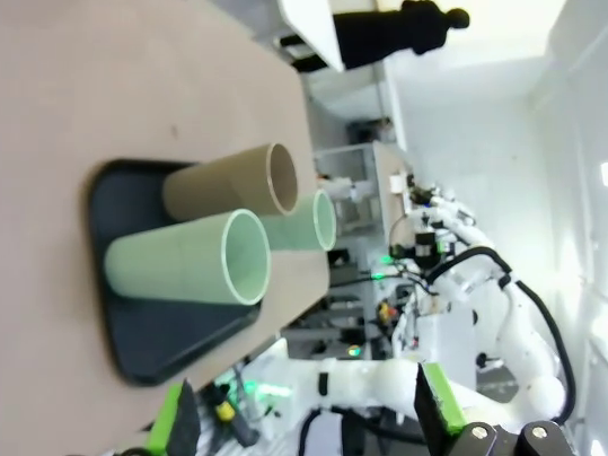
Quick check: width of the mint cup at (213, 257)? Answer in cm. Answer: About 7.4 cm.
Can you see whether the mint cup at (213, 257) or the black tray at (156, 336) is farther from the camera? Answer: The black tray.
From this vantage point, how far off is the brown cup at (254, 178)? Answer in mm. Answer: About 446 mm.
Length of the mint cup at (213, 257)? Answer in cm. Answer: About 17.6 cm.
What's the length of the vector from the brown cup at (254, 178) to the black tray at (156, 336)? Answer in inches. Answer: About 8.8 in.
